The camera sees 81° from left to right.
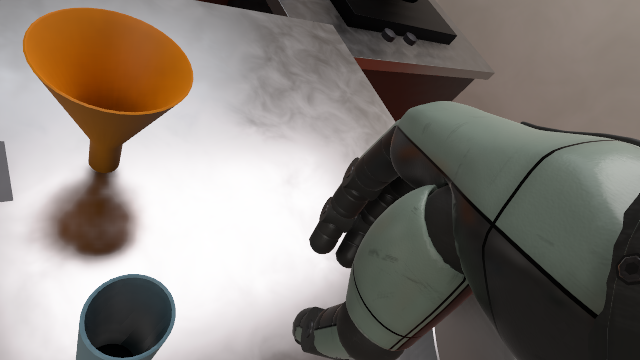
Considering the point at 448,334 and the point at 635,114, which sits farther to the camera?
the point at 635,114

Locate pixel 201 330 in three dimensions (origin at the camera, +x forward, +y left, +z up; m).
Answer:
(0.343, 0.109, -0.138)

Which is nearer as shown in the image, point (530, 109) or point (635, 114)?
point (635, 114)

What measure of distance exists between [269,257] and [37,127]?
27.0 cm

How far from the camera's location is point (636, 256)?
0.149 feet

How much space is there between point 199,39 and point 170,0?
8.8 cm

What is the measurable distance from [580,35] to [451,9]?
86.5 centimetres

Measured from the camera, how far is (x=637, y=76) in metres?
1.918

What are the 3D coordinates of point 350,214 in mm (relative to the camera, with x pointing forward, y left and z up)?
(183, -15, -17)

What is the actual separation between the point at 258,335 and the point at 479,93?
2.594 meters

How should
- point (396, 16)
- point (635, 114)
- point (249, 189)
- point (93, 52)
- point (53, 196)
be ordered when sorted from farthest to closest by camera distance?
point (635, 114) > point (396, 16) > point (249, 189) > point (53, 196) > point (93, 52)

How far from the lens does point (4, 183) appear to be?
0.333 meters

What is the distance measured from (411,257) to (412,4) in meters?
1.455

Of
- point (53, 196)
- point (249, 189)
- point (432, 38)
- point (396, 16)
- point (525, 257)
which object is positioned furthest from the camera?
point (432, 38)

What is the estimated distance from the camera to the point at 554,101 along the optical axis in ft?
7.288

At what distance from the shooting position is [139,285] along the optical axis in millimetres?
210

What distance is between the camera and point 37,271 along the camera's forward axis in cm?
30.8

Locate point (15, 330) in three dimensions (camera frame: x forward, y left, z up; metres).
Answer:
(0.281, 0.229, -0.113)

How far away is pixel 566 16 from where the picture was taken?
2.122 metres

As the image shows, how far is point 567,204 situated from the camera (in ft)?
0.194

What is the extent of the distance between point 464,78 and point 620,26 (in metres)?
1.146

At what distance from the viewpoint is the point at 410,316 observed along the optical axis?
94 mm

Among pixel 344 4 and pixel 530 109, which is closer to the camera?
pixel 344 4
